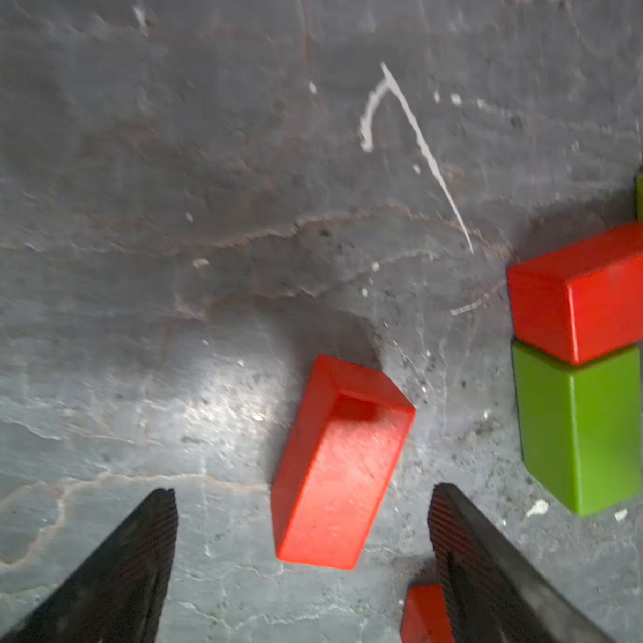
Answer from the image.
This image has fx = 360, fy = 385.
How far are the tips of the gripper jaws from the red block at pixel (356, 416)? Reply in plain English.
roughly 3.0 cm
As viewed from the wrist camera, by how much is the orange block at pixel (427, 623) above or below the gripper's line? Reply in plain English.
Roughly 9.6 cm down.
Are the gripper and the green block at pixel (577, 403) aligned to within 4 cm? Answer yes or no.
no
I need the approach-axis distance from the fingertips to the orange block at pixel (427, 623). Reply in plain English.
Around 1.9 cm to go.
